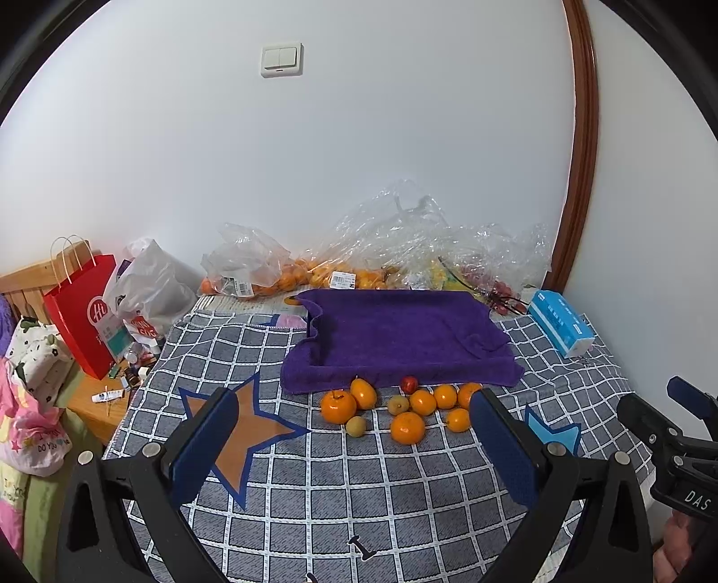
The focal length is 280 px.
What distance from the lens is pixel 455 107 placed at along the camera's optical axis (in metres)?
0.461

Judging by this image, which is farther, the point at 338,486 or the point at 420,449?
the point at 420,449

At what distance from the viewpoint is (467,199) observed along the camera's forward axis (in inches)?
23.12

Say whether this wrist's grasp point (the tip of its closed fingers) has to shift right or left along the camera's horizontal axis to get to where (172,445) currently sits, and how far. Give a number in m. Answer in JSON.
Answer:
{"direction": "left", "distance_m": 0.056}

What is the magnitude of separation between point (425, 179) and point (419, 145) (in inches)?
3.16

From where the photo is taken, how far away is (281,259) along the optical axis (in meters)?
0.524

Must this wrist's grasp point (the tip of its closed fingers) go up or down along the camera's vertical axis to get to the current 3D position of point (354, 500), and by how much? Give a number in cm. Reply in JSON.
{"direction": "down", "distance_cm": 15.9}

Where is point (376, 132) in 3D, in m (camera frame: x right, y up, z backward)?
(0.046, 0.382, -0.495)

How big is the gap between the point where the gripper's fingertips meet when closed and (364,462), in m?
0.198

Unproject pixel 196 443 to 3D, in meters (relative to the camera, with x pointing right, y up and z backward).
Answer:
(-0.051, -0.042, -0.070)

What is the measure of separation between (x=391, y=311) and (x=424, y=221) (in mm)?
226

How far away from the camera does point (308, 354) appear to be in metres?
0.374

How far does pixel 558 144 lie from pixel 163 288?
106.8 cm

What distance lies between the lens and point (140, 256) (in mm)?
447

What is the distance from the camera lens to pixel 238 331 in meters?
0.442

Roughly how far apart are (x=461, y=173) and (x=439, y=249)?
0.656ft

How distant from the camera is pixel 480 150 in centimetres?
51.8

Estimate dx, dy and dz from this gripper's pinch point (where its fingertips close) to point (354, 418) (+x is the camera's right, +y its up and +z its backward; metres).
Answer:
(0.000, -0.093, -0.182)

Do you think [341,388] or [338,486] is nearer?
[338,486]

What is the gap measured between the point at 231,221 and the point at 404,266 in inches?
16.22

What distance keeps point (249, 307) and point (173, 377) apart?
0.718 feet

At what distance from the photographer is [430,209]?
0.594 m

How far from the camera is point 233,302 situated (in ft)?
1.766

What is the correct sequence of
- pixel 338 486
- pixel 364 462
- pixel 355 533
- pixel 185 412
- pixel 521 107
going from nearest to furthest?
pixel 355 533 < pixel 338 486 < pixel 364 462 < pixel 185 412 < pixel 521 107

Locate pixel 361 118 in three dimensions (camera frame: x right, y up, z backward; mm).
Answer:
(13, 406, -476)

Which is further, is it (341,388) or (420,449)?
(341,388)

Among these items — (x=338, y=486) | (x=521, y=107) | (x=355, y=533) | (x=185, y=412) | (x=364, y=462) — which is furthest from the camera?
(x=521, y=107)
